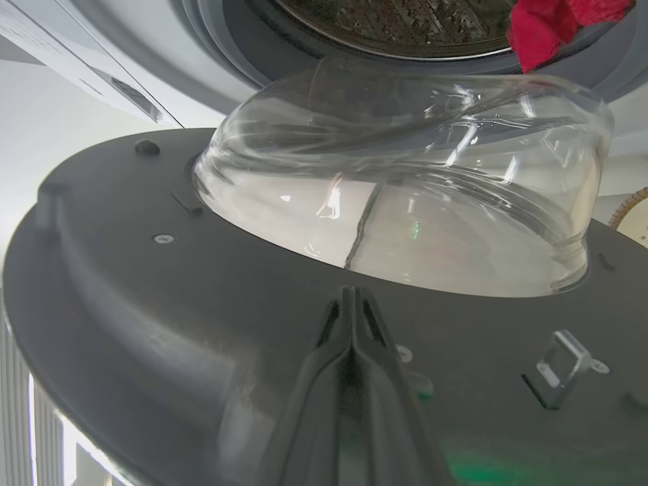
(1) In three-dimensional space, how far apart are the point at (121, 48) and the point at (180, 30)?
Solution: Approximately 5.5 centimetres.
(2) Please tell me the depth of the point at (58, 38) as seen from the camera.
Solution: The camera is 25.8 centimetres from the point at (58, 38).
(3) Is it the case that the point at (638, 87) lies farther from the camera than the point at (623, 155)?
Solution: No
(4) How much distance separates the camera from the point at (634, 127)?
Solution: Close to 29.3 centimetres.
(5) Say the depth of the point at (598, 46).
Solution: 26.7 centimetres or so.
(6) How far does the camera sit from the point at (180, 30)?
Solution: Around 24.5 centimetres.
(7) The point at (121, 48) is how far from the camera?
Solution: 26.2 centimetres or so.
